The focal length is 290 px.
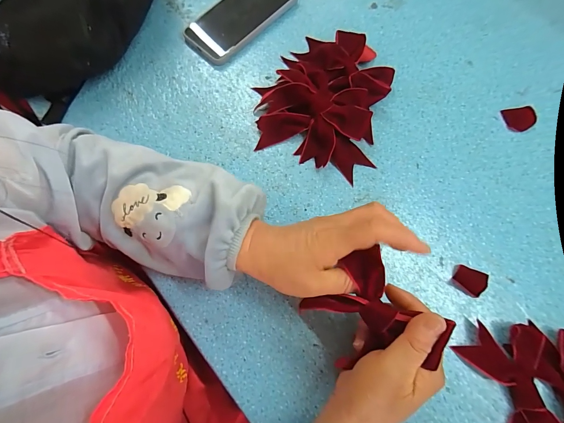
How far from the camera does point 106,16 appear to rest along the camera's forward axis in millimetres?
338

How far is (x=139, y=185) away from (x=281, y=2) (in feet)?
1.111

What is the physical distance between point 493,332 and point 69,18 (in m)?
0.571

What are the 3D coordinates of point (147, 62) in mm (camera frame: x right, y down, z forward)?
(-186, -205, 403)

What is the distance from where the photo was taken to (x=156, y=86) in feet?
1.284

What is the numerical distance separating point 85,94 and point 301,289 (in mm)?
380

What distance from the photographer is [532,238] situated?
332 millimetres

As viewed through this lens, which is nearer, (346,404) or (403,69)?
(346,404)

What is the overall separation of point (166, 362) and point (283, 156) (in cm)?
24.9

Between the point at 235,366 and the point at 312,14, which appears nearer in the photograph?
the point at 235,366

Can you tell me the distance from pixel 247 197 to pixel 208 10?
32.4cm

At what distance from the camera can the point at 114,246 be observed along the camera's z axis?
10.69 inches

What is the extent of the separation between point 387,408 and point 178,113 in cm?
38.1

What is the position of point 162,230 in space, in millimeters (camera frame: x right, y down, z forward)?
(-105, 17, 257)

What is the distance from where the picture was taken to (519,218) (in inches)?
13.35

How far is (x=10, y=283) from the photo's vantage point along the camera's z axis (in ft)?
0.615

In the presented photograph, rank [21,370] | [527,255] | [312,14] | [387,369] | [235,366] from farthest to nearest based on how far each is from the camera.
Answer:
1. [312,14]
2. [527,255]
3. [235,366]
4. [387,369]
5. [21,370]

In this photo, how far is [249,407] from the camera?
11.20 inches

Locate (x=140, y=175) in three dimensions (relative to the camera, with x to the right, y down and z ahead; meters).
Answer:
(-0.130, -0.033, 0.270)

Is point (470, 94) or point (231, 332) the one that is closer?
point (231, 332)

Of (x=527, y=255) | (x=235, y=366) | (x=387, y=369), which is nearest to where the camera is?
(x=387, y=369)

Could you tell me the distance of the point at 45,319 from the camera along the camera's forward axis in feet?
0.640

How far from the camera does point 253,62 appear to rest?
40.1cm
